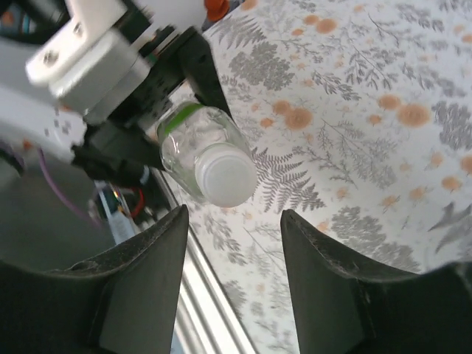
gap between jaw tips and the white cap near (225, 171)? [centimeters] About 2.3 centimeters straight-line.
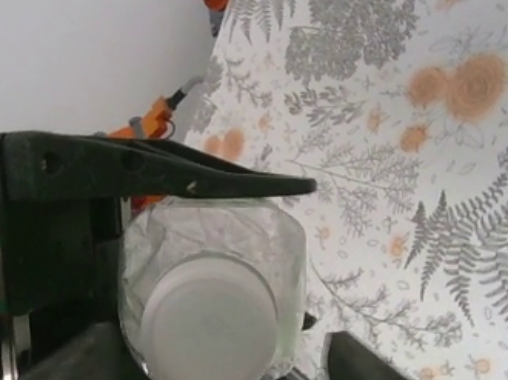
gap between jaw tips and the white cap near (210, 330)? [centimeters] About 1.3 centimeters straight-line.
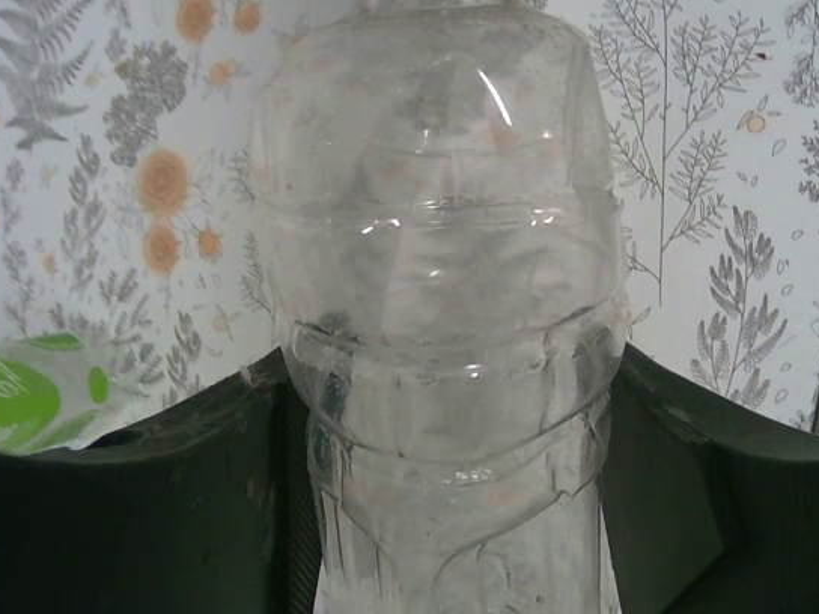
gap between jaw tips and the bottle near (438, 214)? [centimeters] About 7.9 centimeters straight-line.
